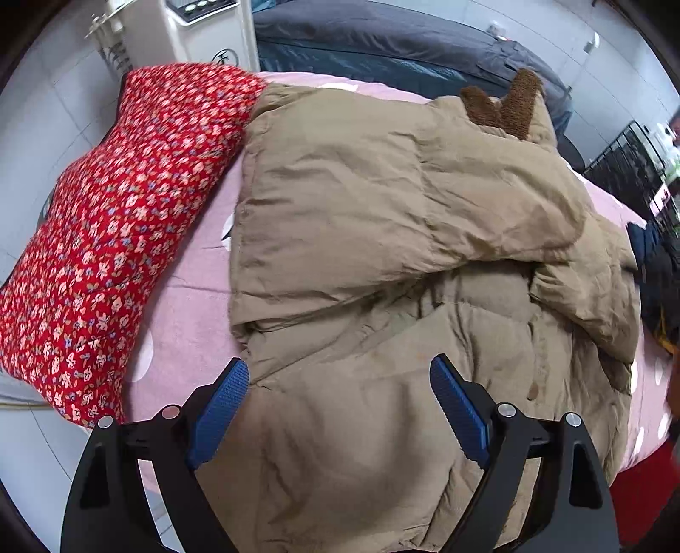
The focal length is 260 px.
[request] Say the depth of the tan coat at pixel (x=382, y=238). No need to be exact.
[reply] 17 centimeters
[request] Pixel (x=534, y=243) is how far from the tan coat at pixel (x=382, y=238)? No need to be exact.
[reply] 13 centimeters
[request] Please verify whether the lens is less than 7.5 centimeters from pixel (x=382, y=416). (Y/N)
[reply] N
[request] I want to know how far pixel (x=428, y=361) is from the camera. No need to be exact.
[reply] 16 centimeters
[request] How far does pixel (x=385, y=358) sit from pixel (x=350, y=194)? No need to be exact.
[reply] 11 centimeters
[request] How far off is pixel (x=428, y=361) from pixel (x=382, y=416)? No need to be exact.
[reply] 5 centimeters
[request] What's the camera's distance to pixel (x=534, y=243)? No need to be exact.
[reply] 17 centimeters
